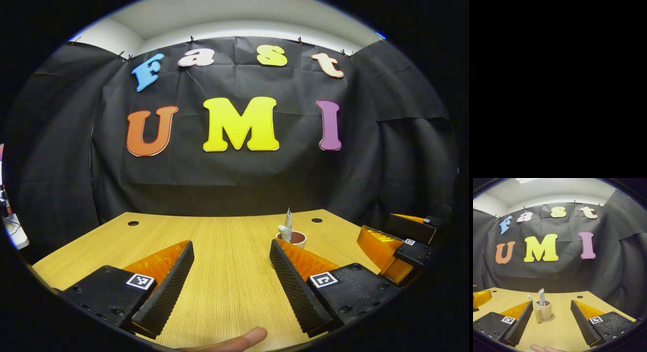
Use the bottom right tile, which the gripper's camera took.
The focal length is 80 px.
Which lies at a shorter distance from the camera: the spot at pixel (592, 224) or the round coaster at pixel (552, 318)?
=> round coaster at pixel (552, 318)
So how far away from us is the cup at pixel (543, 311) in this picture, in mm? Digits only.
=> 285
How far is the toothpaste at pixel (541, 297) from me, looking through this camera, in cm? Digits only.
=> 32.0
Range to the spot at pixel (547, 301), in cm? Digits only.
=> 34.3
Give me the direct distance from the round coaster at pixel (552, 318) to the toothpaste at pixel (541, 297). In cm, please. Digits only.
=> 15.5
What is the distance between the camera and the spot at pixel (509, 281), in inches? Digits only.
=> 29.2
